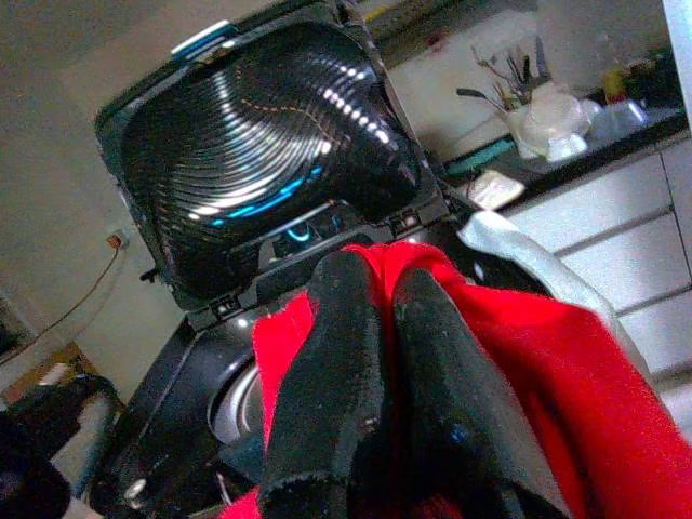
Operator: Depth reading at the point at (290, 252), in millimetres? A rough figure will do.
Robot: 738 mm
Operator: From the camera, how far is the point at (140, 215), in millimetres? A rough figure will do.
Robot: 740 mm
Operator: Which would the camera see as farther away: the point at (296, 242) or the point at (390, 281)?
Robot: the point at (296, 242)
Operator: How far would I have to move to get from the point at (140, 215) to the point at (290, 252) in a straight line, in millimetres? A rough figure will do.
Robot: 263 mm
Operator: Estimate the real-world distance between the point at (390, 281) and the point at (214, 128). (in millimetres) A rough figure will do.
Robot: 669 mm
